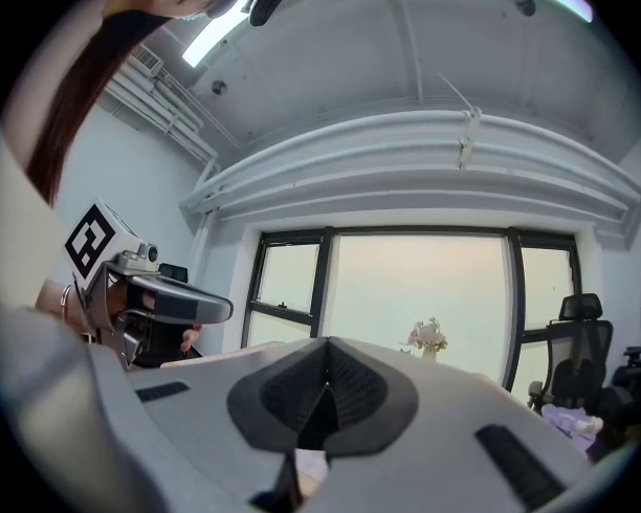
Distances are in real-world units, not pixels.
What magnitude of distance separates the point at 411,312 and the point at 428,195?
92.1 centimetres

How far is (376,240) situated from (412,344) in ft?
3.212

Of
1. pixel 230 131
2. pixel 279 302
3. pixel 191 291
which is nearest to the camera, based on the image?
pixel 191 291

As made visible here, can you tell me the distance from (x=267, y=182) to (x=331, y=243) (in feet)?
2.654

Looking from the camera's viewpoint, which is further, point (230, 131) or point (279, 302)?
point (230, 131)

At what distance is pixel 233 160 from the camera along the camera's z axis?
7.488 ft

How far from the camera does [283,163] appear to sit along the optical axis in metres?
1.059

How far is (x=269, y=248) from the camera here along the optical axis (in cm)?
194.0

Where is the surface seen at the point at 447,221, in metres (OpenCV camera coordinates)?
(1.023, -0.291, 1.047)

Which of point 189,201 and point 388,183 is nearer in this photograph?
point 388,183

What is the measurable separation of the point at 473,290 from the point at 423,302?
44.3 centimetres

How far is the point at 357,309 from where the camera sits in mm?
1322

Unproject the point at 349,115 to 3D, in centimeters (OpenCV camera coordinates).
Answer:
(30.8, -161.6, 145.0)

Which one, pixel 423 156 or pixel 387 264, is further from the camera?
pixel 387 264

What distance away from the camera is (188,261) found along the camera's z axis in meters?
1.892

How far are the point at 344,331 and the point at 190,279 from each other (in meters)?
1.987

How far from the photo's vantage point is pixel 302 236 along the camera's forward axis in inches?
67.98

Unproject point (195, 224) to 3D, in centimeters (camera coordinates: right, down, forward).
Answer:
(-187.5, -48.4, 202.4)

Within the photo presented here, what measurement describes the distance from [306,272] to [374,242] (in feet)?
2.433

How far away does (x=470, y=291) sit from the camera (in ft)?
3.102

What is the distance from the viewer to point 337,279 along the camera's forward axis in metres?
1.481

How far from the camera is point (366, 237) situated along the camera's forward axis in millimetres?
1469

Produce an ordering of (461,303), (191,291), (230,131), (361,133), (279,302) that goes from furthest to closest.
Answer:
(230,131)
(279,302)
(461,303)
(361,133)
(191,291)
